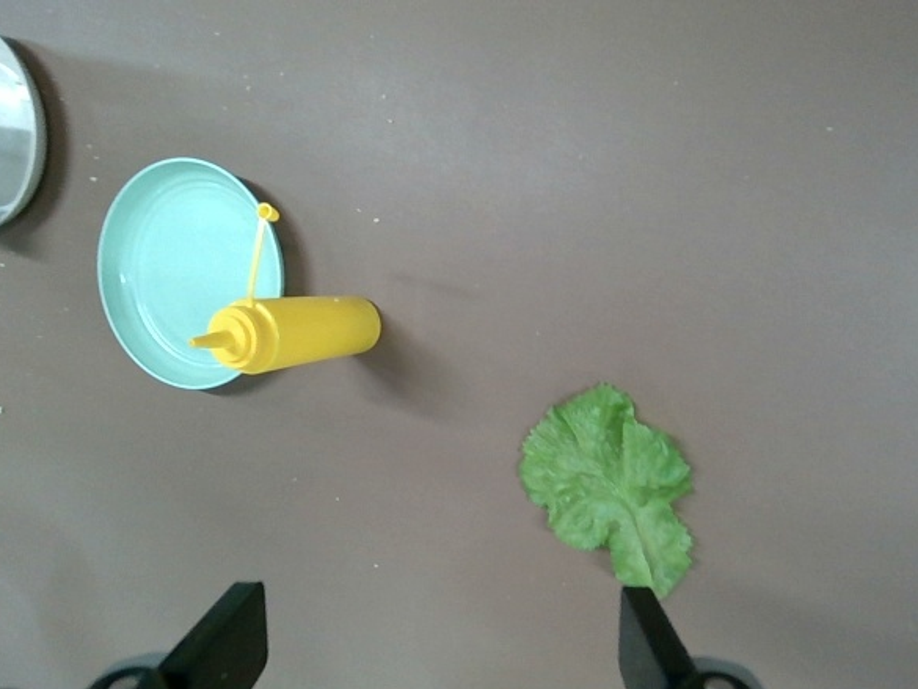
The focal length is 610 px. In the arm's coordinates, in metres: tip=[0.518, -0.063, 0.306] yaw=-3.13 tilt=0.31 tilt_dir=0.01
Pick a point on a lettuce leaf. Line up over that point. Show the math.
Lettuce leaf: pixel (608, 477)
Where the gripper would land: (593, 416)
Error right in the image ≈ 0.010 m
Error up in the image ≈ -0.045 m
Image right, in the arm's axes = (cos(yaw), sin(yaw)) = (cos(-3.13), sin(-3.13)) = (-1.000, -0.012)
Image up, in the arm's axes = (-sin(yaw), cos(yaw)) = (0.012, -1.000)
Move = error right · image right + error up · image up = 0.010 · (-1.000, -0.012) + (-0.045) · (0.012, -1.000) = (-0.011, 0.045) m
Target = tip + move = (0.518, -0.063) + (-0.011, 0.045) = (0.507, -0.018) m
Distance to move = √((-0.011)² + 0.045²) = 0.046 m
Lined up already (within 0.02 m)? 0.046 ≥ 0.02, so no
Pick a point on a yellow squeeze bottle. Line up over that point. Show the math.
Yellow squeeze bottle: pixel (256, 336)
Where the gripper would land: (593, 416)
Error right in the image ≈ -0.182 m
Error up in the image ≈ 0.064 m
Image right, in the arm's axes = (cos(yaw), sin(yaw)) = (cos(-3.13), sin(-3.13)) = (-1.000, -0.012)
Image up, in the arm's axes = (-sin(yaw), cos(yaw)) = (0.012, -1.000)
Move = error right · image right + error up · image up = -0.182 · (-1.000, -0.012) + 0.064 · (0.012, -1.000) = (0.183, -0.062) m
Target = tip + move = (0.518, -0.063) + (0.183, -0.062) = (0.701, -0.125) m
Distance to move = √(0.183² + (-0.062)²) = 0.193 m
Lined up already (within 0.02 m)? 0.193 ≥ 0.02, so no
